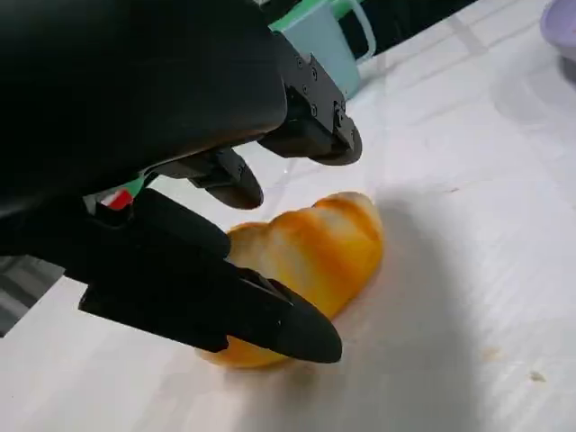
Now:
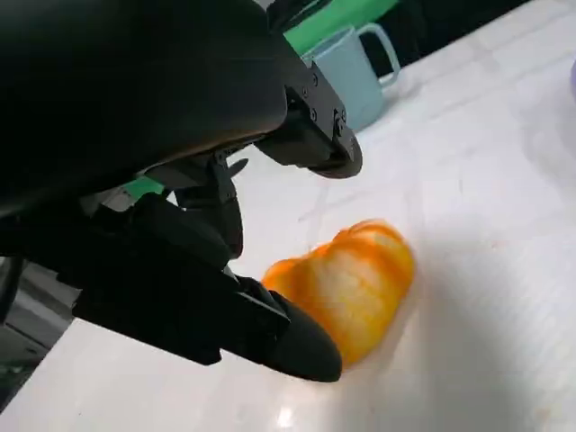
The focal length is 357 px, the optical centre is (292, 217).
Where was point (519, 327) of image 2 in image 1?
[471, 267]
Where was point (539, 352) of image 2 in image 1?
[490, 290]
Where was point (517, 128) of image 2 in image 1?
[488, 85]
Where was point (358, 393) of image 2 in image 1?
hidden
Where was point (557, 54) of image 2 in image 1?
[534, 19]
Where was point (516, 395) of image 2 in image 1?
[460, 337]
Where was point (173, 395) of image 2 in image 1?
[109, 368]
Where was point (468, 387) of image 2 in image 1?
[409, 333]
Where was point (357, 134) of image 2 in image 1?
hidden
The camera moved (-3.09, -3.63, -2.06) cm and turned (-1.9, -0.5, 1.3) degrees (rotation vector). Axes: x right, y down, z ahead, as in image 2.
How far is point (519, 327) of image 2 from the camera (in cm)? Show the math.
In image 1: (471, 267)
Lens distortion: small
Corrected for the turn = (471, 267) rotated by (1.9, 0.5, -1.3) degrees = (475, 251)
Shift in y = 251 - 327 = -76 px
Pixels from centre = 251 - 217 = 34 px
Depth = (focal length * move down - pixels from centre * move ahead) / shift = (357 * (-3.63) - 34 * (-2.06)) / (-76) = (-1295.91 - (-70.04)) / (-76) = -1225.87 / (-76) = 16.1 cm
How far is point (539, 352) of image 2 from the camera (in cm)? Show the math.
In image 1: (490, 290)
Lens distortion: small
Corrected for the turn = (490, 290) rotated by (1.9, 0.5, -1.3) degrees = (494, 274)
Shift in y = 274 - 352 = -78 px
Pixels from centre = 274 - 217 = 57 px
Depth = (focal length * move down - pixels from centre * move ahead) / shift = (357 * (-3.63) - 57 * (-2.06)) / (-78) = (-1295.91 - (-117.42)) / (-78) = -1178.49 / (-78) = 15.1 cm
